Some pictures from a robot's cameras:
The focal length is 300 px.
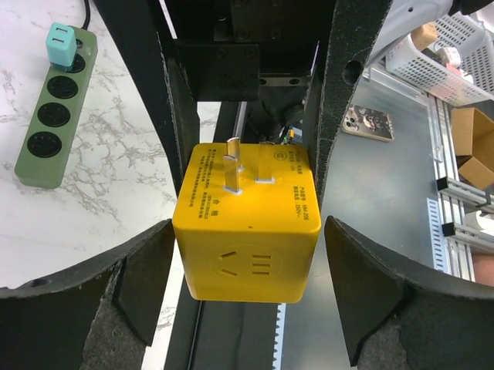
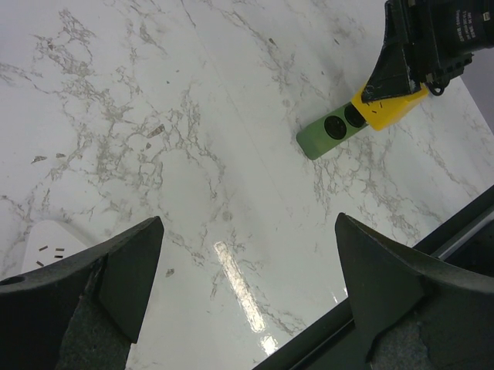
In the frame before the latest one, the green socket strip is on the left.
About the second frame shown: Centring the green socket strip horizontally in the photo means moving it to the left.
